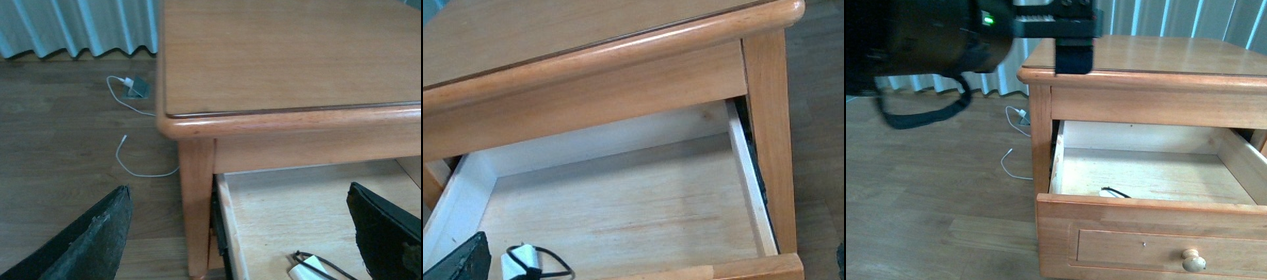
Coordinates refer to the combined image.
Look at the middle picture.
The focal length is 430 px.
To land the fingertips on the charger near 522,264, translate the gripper 0.106 m to the left, 0.240 m down and 0.228 m forward.
